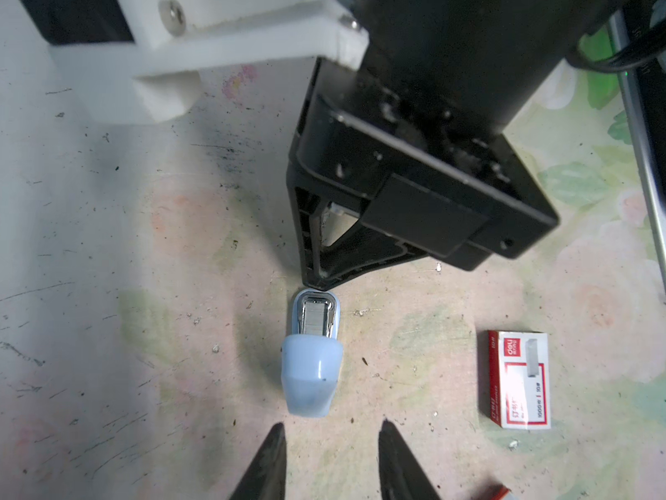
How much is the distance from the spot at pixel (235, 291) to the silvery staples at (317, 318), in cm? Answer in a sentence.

The vector from the spot at pixel (235, 291) to the silvery staples at (317, 318) has a length of 5.5 cm.

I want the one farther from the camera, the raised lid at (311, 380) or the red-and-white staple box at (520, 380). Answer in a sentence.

Of the two, the raised lid at (311, 380) and the red-and-white staple box at (520, 380), the farther is the red-and-white staple box.

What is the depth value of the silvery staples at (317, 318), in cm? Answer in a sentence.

Relative to the camera, the silvery staples at (317, 318) sits at a depth of 15.5 cm.

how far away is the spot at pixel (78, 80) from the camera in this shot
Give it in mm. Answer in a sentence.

The spot at pixel (78, 80) has a depth from the camera of 78 mm.

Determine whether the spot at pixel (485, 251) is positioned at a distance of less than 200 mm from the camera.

Yep.

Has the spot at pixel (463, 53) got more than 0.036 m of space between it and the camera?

Yep.

